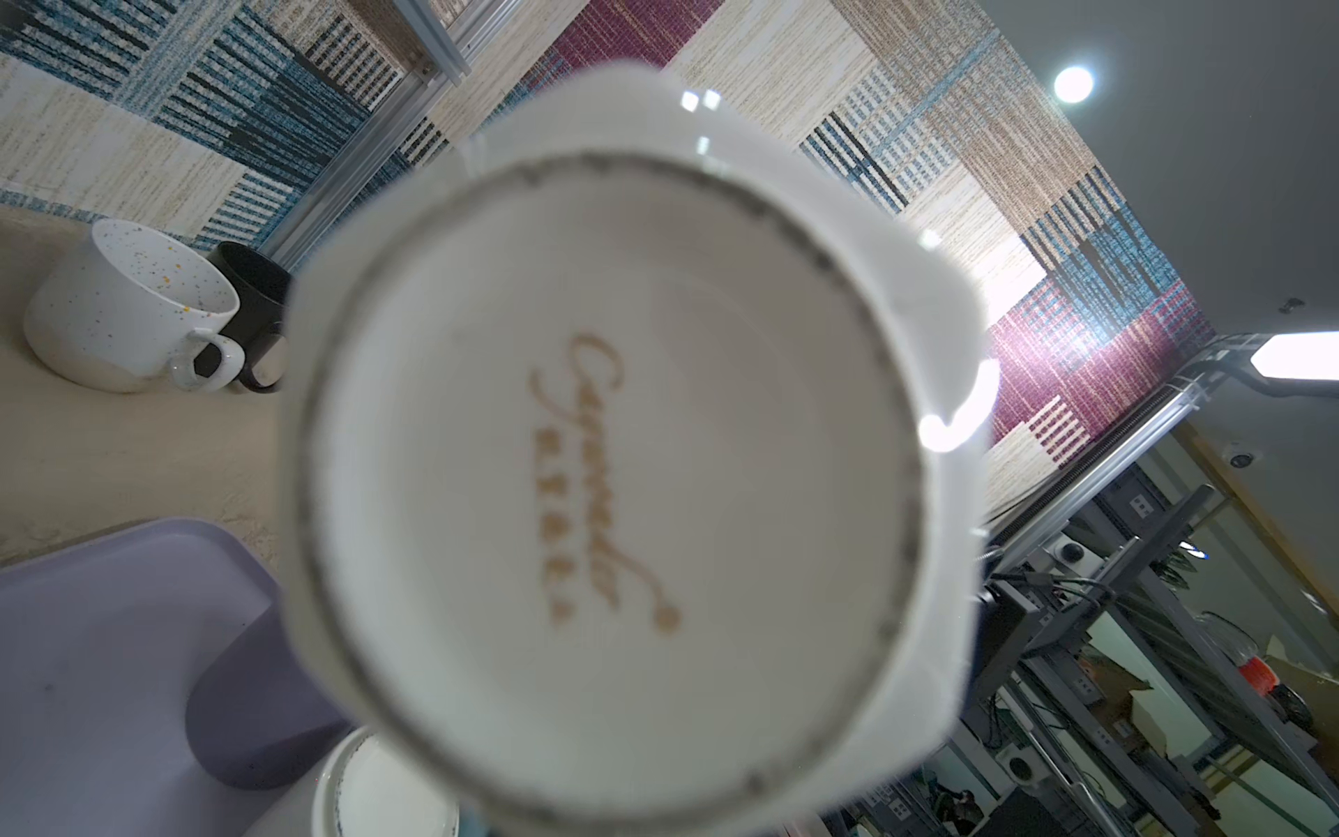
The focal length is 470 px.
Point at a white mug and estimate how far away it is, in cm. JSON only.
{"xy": [132, 303], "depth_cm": 32.9}
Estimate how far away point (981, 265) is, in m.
0.659
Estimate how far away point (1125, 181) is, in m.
0.640
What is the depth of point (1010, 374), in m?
0.677
